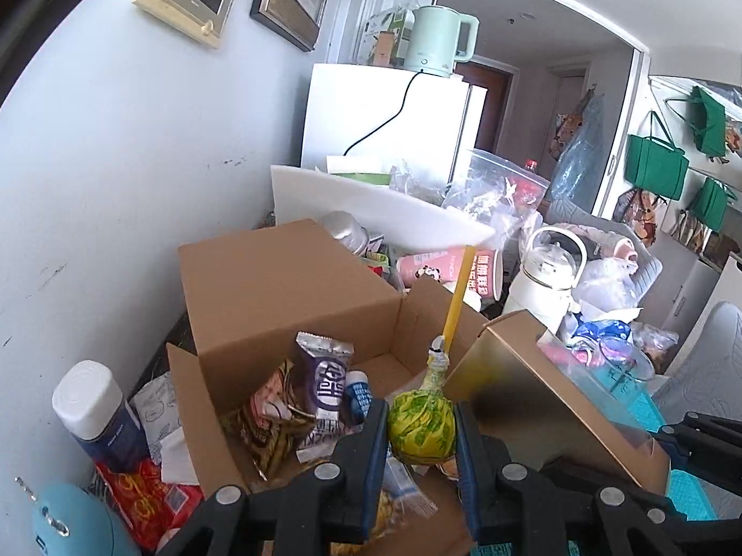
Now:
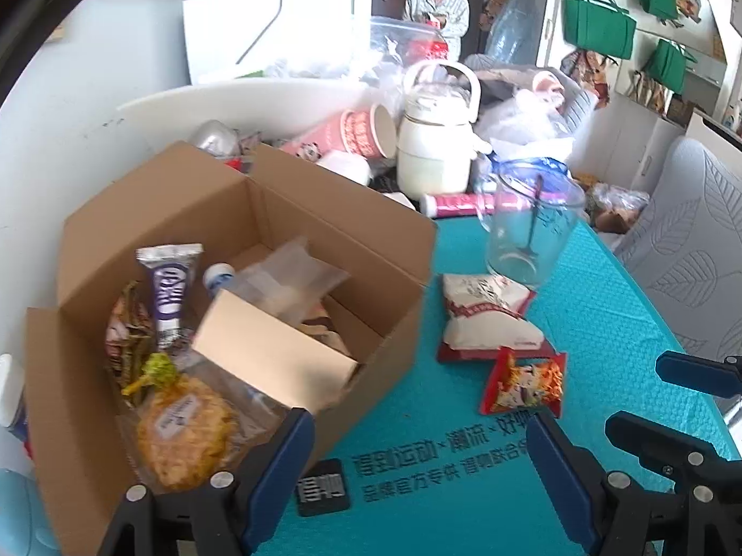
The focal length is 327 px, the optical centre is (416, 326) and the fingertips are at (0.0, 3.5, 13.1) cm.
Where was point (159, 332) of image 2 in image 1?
[317, 419]
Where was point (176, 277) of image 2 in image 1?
[339, 373]
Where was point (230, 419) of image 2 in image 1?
[388, 505]
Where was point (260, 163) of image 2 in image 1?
[417, 287]
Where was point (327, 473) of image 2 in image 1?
out of view
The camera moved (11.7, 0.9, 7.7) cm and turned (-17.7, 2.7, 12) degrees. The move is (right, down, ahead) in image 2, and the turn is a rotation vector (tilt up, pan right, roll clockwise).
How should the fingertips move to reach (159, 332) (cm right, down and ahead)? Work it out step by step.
Same point in image 1: (317, 419)
Lens distortion: too large to triangulate
Depth ≈ 20.4 cm
Right of the camera ≈ -20.8 cm
Down from the camera ≈ 0.5 cm
From the fingertips = (right, down, depth) - fingertips = (-20.8, 0.5, 20.4) - (0.0, 3.5, 13.1) = (-20.8, -3.0, 7.3) cm
Would closing now pinch that exact spot? no
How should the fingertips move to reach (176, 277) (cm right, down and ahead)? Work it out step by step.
Same point in image 1: (339, 373)
Lens distortion: too large to triangulate
Depth ≈ 22.1 cm
Right of the camera ≈ -20.5 cm
Down from the camera ≈ -4.1 cm
From the fingertips = (right, down, depth) - fingertips = (-20.5, -4.1, 22.1) - (0.0, 3.5, 13.1) = (-20.5, -7.6, 9.0) cm
Would closing now pinch that exact spot? no
